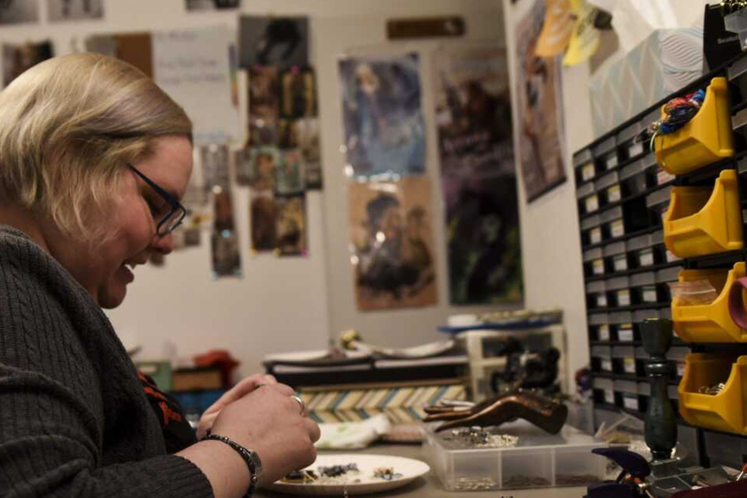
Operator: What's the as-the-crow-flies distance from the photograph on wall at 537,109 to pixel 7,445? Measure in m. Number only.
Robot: 1.6
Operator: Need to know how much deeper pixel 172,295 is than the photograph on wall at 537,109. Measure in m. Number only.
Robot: 0.9
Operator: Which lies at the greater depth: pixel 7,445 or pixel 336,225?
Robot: pixel 336,225
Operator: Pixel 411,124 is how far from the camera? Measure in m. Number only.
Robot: 2.8
